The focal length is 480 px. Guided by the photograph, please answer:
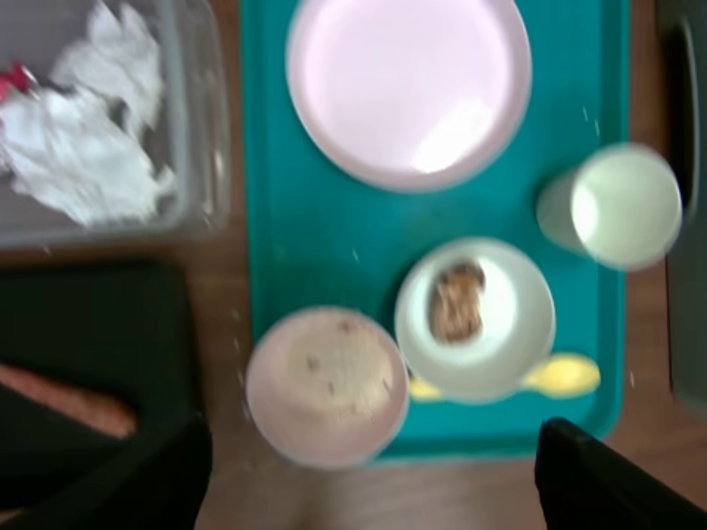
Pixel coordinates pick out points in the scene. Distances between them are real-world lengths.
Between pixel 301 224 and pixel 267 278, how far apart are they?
0.170ft

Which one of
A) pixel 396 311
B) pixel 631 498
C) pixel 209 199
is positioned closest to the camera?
pixel 631 498

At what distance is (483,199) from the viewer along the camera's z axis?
1.278 feet

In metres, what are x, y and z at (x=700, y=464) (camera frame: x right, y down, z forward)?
(0.312, 0.180, 0.412)

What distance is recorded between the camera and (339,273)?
0.39 metres

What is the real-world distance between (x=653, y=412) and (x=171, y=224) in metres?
0.44

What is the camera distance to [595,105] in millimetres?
384

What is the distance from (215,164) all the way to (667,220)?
33.3 centimetres

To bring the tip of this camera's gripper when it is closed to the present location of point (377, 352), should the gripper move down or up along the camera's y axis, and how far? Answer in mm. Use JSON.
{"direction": "down", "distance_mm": 34}

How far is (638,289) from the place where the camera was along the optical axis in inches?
15.71

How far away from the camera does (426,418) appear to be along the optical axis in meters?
0.41

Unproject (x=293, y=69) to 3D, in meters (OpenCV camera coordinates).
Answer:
(-0.045, -0.148, 0.365)

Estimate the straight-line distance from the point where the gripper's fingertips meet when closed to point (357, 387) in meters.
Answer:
0.30

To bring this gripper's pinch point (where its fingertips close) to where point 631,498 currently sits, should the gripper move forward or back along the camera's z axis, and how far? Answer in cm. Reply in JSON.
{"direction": "back", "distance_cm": 3.4}

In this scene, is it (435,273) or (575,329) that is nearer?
(435,273)

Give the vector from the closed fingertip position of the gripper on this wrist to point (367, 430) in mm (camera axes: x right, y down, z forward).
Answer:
(8, 99, 288)

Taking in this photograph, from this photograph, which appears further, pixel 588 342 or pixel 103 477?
pixel 588 342

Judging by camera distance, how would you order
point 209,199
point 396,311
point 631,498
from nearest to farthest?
point 631,498, point 396,311, point 209,199

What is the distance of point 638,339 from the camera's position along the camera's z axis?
0.40 meters

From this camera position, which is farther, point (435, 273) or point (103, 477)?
point (435, 273)

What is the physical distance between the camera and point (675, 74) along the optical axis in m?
0.38

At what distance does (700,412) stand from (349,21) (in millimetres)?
426

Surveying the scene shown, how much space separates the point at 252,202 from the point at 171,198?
63 millimetres

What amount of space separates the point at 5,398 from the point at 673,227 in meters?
0.53

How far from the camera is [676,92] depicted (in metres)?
0.39

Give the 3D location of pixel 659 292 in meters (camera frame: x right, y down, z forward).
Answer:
(0.264, 0.024, 0.400)

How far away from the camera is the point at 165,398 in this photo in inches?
15.66
